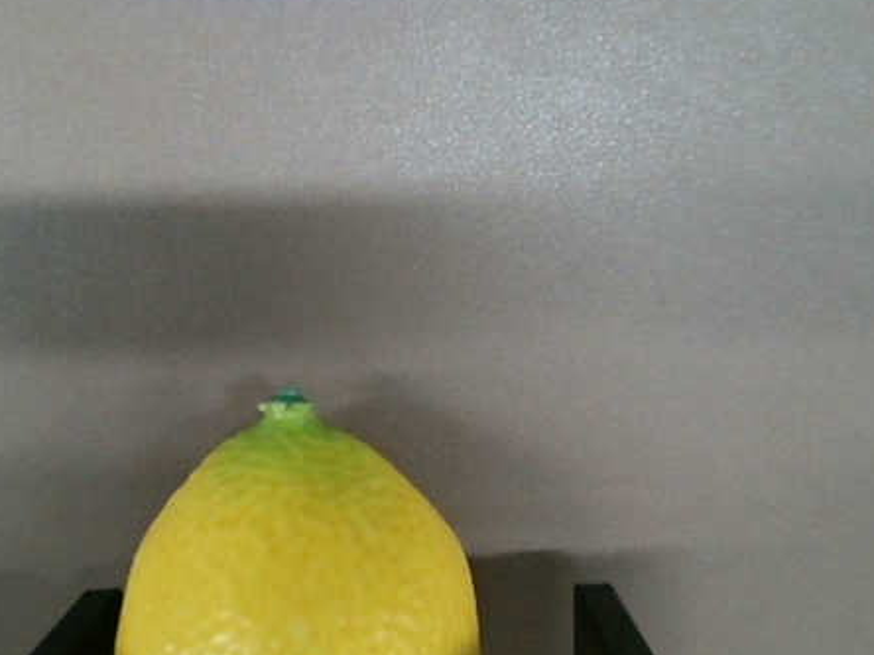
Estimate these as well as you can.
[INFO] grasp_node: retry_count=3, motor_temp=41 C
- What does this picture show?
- A yellow lemon with a green tip sits at the bottom of the view, near two dark gripper fingers, against a plain grey surface.
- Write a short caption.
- Lemon near a gripper
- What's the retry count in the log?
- 3 retries
- The gripper needs to line up with the lemon at column 302, row 610; what side-to-side move does that take?
- 0.003 m left
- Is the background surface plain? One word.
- Yes
